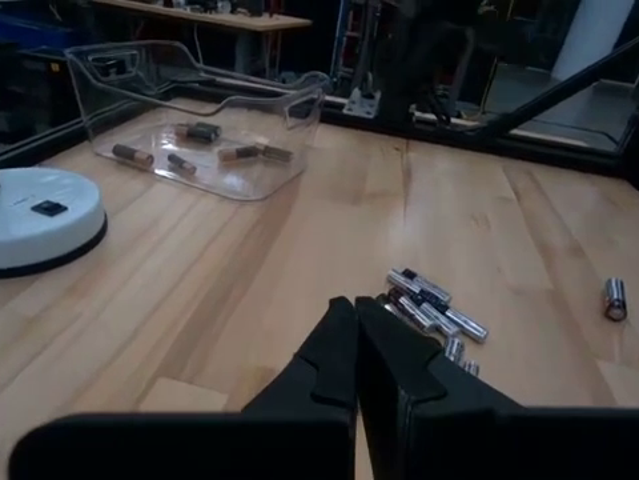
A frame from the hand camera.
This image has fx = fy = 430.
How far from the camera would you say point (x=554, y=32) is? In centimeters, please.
400.5 centimetres
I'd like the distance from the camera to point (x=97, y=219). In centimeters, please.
33.6 centimetres
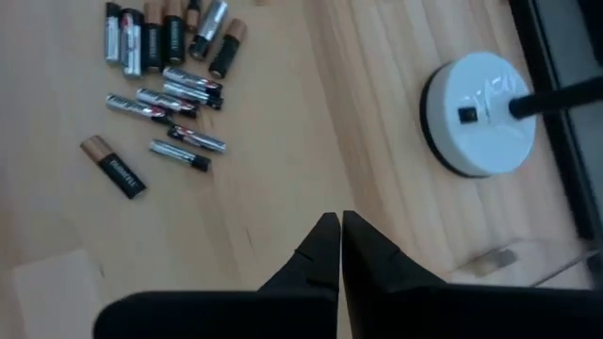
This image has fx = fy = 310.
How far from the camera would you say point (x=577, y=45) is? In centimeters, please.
37.5 centimetres
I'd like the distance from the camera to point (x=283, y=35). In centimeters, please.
26.6 centimetres
